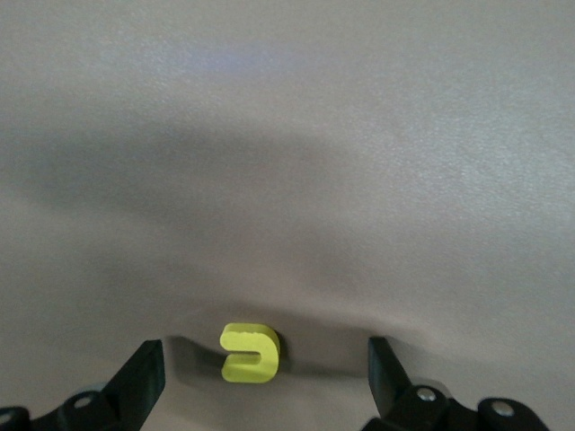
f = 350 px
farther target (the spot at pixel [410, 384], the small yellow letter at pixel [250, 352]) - The small yellow letter at pixel [250, 352].
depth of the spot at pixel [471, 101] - 13 cm.
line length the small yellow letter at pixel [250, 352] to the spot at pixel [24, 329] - 10 cm.
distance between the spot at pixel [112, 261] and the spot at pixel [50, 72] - 8 cm.
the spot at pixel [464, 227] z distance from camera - 13 cm.
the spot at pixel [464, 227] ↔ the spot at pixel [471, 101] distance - 5 cm.
